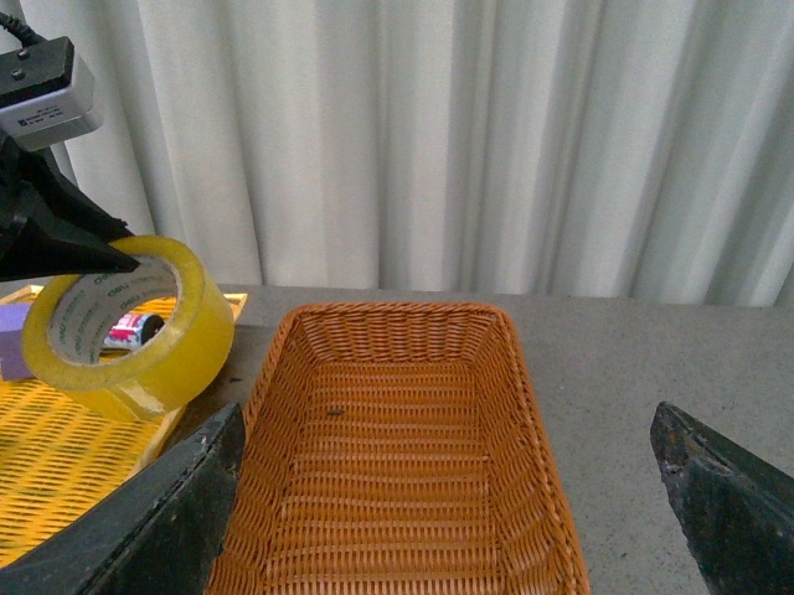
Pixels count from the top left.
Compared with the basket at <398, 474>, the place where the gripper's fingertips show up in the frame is higher.
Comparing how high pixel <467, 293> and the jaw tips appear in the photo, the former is higher.
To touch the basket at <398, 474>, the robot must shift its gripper 0.8 centimetres left, 26.3 centimetres down and 21.2 centimetres forward.
